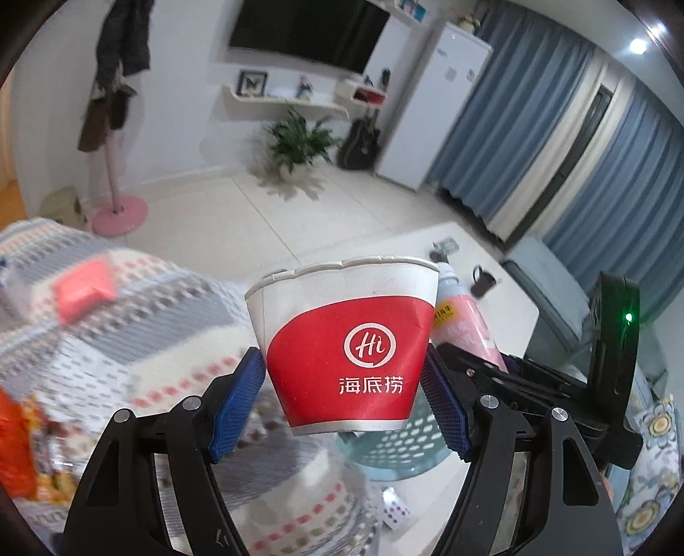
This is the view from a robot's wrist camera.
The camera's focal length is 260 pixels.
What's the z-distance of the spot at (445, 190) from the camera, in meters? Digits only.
2.585
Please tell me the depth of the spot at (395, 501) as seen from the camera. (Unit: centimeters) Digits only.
38.1
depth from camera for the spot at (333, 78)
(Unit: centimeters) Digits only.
153.9
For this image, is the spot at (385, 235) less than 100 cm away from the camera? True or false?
False.
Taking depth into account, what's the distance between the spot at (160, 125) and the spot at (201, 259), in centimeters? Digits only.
88.4
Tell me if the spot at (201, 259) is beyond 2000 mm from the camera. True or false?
False.
